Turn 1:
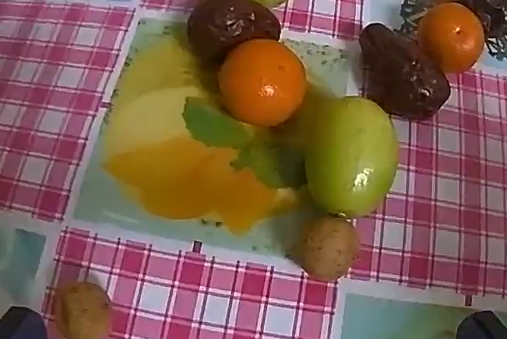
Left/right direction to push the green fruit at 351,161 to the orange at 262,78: left.
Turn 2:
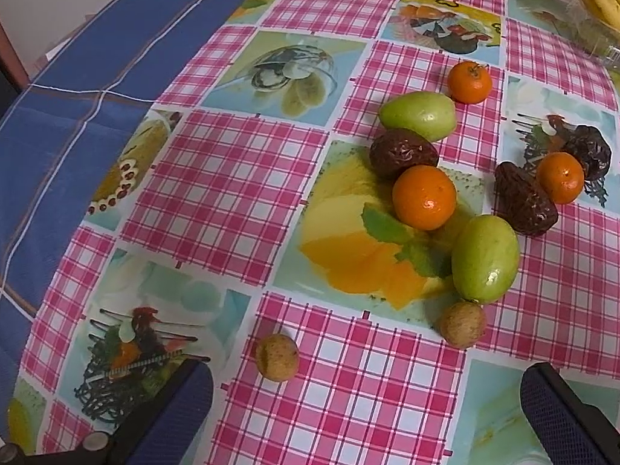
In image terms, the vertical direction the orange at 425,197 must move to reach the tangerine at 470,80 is up.
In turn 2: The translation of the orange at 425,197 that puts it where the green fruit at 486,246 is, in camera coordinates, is 3.0 centimeters right, 2.8 centimeters down and 1.6 centimeters back.
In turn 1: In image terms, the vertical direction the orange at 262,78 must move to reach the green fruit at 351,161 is down.
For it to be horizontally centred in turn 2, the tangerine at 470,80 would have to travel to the left.
